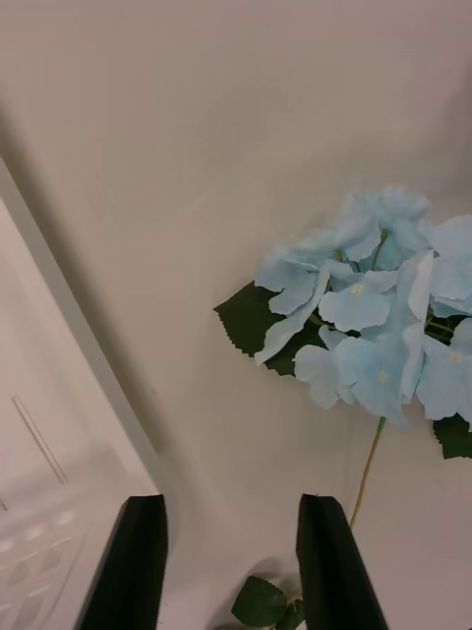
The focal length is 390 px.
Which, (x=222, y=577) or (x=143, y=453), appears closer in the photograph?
(x=143, y=453)

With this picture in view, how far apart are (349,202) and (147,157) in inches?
5.60

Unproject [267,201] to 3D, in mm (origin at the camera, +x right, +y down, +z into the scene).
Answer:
(24, -80, 271)

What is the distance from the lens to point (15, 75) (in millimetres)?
253

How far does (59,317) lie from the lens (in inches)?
9.21

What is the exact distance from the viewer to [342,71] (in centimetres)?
26.1

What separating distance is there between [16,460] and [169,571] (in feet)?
0.490

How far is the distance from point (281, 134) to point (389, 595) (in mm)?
379

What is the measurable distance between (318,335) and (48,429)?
20.3cm

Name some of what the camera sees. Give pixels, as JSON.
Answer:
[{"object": "blue flower", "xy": [379, 305]}]

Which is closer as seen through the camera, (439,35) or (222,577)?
(439,35)

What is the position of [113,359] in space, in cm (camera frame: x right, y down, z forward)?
(-8.8, 3.3, 28.2)

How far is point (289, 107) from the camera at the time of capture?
0.263m

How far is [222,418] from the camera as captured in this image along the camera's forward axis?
0.292 meters

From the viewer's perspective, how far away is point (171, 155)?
0.264 metres

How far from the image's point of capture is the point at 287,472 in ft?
0.988

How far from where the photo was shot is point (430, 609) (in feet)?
1.067
